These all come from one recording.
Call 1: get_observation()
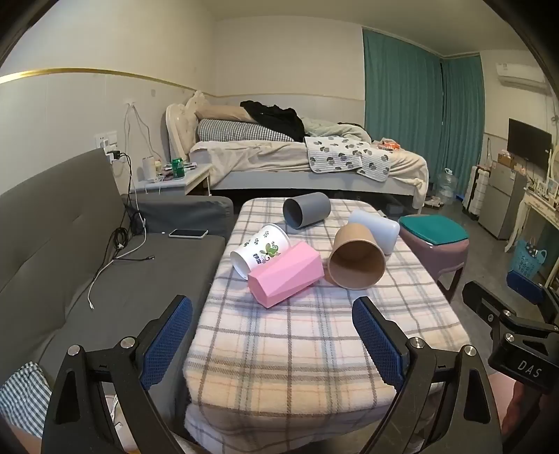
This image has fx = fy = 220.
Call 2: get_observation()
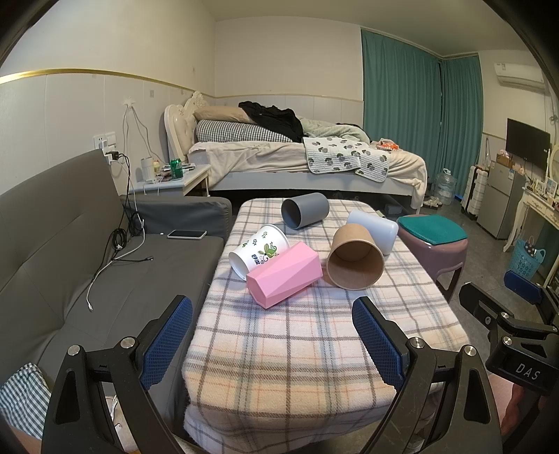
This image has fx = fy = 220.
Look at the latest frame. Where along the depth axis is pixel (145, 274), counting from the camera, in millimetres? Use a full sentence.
The range from the camera to pixel (145, 274) is 638 mm.
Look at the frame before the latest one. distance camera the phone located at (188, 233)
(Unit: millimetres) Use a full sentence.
Looking through the camera, the phone located at (188, 233) is about 861 mm away.
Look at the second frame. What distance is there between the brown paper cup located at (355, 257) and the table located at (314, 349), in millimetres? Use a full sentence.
The distance of the brown paper cup located at (355, 257) from the table located at (314, 349) is about 199 mm.
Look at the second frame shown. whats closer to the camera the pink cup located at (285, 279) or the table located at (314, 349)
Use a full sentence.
Of the pink cup located at (285, 279) and the table located at (314, 349), the camera is closer to the table.
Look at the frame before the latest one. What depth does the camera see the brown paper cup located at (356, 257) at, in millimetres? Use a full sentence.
From where the picture was taken, the brown paper cup located at (356, 257) is about 365 mm away.
